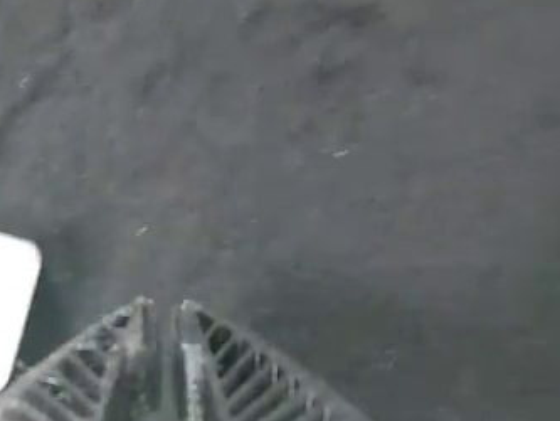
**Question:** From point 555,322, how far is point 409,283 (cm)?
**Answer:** Roughly 3.1 centimeters.

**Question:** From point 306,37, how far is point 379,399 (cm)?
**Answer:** Roughly 7.5 centimeters.

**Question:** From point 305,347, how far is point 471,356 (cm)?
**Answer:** Roughly 3.4 centimeters.

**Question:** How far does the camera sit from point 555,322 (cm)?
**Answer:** I'd say 16.0 centimeters.

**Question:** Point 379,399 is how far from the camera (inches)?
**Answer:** 6.1 inches from the camera.

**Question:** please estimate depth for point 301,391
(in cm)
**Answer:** Somewhere near 10.5 centimeters.

